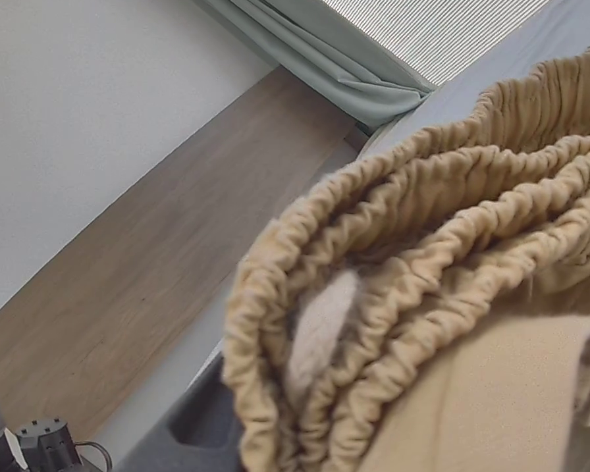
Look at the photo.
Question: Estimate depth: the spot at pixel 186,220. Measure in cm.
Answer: Looks like 99.2 cm.

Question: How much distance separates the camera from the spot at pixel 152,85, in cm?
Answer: Approximately 107.9 cm.

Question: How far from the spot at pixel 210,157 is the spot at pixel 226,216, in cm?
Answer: approx 20.4 cm

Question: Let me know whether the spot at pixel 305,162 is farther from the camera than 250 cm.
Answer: No

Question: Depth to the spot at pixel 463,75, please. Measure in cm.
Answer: That's 83.7 cm.

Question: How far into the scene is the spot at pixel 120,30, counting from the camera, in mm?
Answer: Its depth is about 1066 mm.

